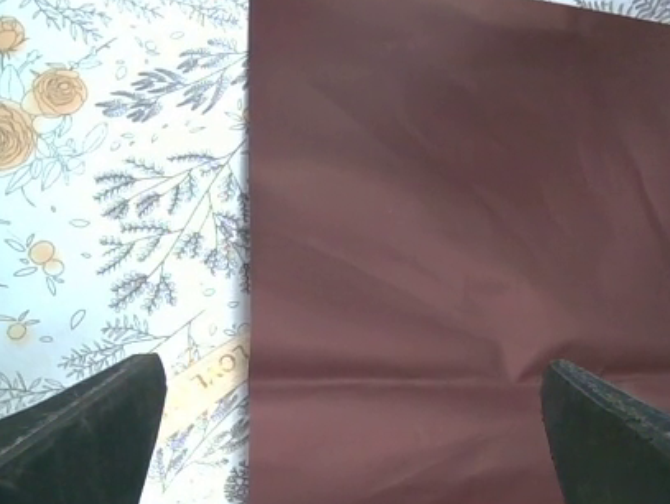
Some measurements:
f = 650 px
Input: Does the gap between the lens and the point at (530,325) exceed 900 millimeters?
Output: Nope
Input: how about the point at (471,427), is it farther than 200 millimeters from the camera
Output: Yep
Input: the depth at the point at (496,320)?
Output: About 406 millimeters
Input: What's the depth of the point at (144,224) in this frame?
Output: About 357 millimeters
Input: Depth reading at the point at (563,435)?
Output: About 131 millimeters
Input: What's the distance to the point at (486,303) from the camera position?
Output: About 406 millimeters
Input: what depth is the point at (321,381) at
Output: About 365 millimeters
